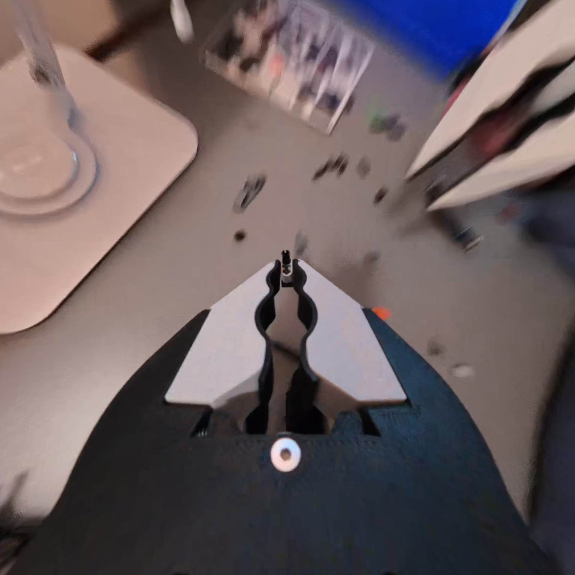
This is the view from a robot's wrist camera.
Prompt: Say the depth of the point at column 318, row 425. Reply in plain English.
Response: The depth of the point at column 318, row 425 is 19.9 cm.

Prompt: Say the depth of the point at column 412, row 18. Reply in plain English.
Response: The depth of the point at column 412, row 18 is 29.7 cm.

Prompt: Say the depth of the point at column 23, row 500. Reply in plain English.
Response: The depth of the point at column 23, row 500 is 14.9 cm.

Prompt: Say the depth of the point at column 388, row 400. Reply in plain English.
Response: The depth of the point at column 388, row 400 is 6.3 cm.

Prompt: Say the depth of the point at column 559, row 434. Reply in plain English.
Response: The depth of the point at column 559, row 434 is 22.9 cm.

